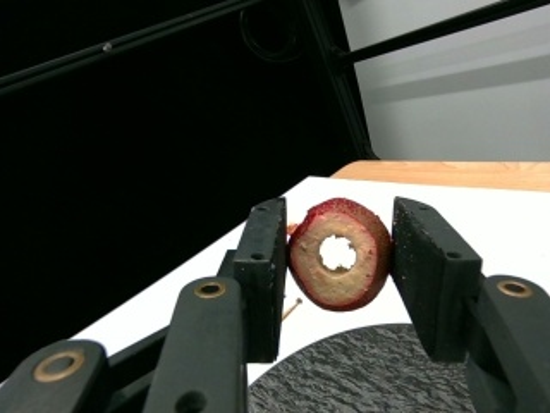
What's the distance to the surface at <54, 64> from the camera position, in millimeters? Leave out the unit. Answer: 1115
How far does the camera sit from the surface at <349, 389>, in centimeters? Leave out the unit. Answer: 22.0
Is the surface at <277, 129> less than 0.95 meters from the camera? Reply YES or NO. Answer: NO
